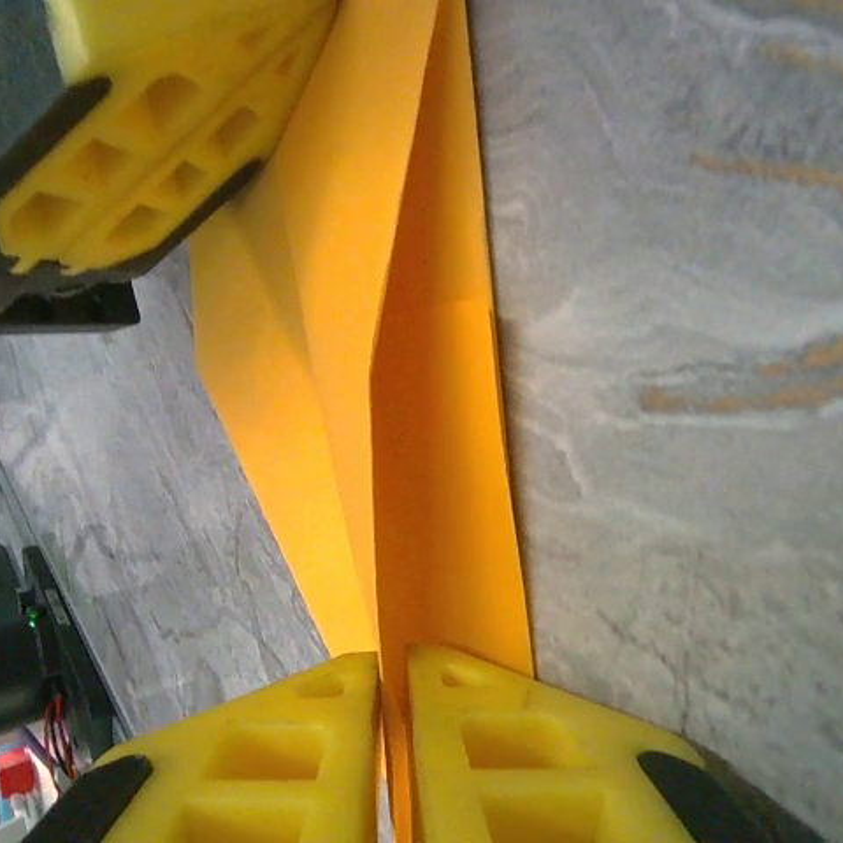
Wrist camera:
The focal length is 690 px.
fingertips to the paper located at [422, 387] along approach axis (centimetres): 1.5
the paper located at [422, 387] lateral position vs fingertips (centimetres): 0.3 to the right
